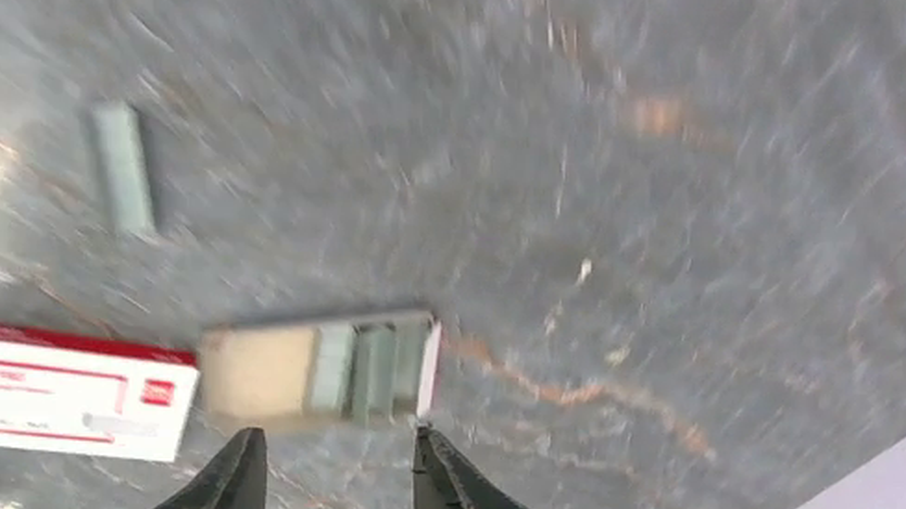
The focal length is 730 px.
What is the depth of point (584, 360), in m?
0.288
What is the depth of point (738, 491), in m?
0.371
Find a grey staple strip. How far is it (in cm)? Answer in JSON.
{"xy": [119, 134], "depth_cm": 19.5}
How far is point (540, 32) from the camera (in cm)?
21.0
